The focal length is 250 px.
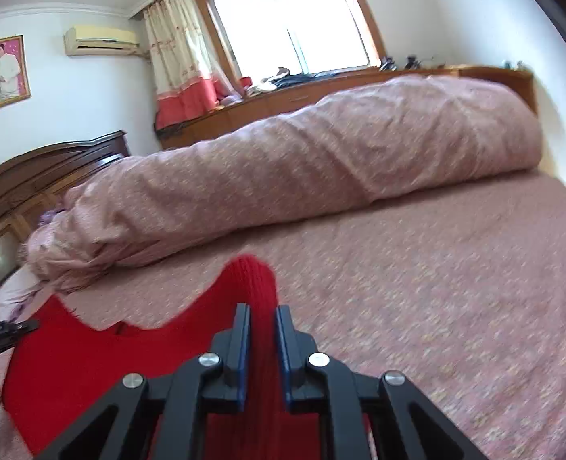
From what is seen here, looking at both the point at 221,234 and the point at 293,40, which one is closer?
the point at 221,234

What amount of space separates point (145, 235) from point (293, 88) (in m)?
1.88

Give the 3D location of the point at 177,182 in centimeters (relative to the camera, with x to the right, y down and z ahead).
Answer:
(-16.3, -7.7, 35.8)

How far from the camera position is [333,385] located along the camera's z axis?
6.3 cm

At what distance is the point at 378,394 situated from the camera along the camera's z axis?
0.203 feet

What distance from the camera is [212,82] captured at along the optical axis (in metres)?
2.02

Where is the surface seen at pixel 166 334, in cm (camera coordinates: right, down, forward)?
(-11.5, 10.4, 21.1)

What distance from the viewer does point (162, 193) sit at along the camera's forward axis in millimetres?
364

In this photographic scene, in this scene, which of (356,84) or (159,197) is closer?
(159,197)

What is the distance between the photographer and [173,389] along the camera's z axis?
2.17 inches

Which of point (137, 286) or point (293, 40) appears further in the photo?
point (293, 40)

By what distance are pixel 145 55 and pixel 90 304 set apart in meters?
2.85

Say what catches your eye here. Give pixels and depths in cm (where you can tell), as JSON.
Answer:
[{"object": "rolled pink quilt", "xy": [310, 154], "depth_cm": 34.1}, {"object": "window", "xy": [290, 25]}]

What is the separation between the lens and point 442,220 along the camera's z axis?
29.1 cm

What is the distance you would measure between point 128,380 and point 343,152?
353 mm

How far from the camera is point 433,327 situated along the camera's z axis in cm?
17.3

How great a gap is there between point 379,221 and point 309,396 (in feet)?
1.00

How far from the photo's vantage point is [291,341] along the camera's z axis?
0.277ft
